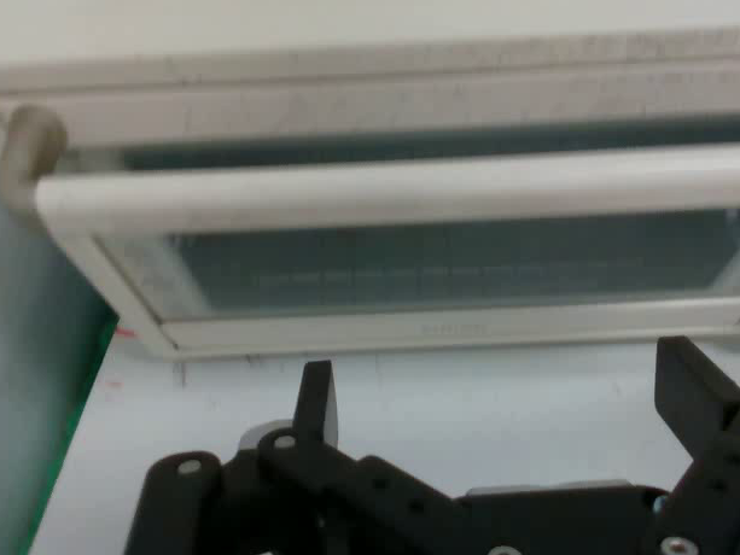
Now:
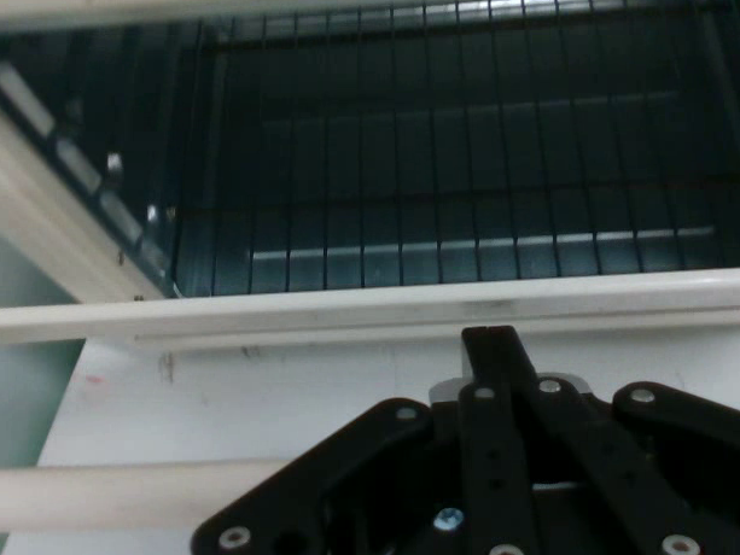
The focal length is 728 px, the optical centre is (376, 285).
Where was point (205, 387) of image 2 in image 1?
[213, 389]
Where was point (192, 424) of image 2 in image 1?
[202, 420]
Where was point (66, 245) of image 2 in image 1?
[113, 268]
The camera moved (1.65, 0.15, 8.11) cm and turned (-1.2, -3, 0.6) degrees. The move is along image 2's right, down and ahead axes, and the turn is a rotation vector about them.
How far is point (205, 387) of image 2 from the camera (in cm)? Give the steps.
Match in image 1: (213, 389)
Lens distortion: small
With the camera's turn undone = (213, 389) rotated by (1.2, 3, -0.6) degrees = (254, 374)
Shift in x = 254 - 205 = 49 px
Pixels from centre = 254 - 376 = -122 px
Depth = (focal length * move right - pixels from centre * move ahead) / shift = (728 * 1.65 - (-122) * 8.11) / 49 = (1201.2 - (-989.42)) / 49 = 2190.62 / 49 = 44.7 cm
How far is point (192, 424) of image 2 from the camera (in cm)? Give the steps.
Match in image 1: (202, 420)
Lens distortion: small
With the camera's turn undone = (202, 420) rotated by (1.2, 3, -0.6) degrees = (244, 404)
Shift in x = 244 - 192 = 52 px
Pixels from centre = 244 - 376 = -132 px
Depth = (focal length * move right - pixels from centre * move ahead) / shift = (728 * 1.65 - (-132) * 8.11) / 52 = (1201.2 - (-1070.52)) / 52 = 2271.72 / 52 = 43.7 cm
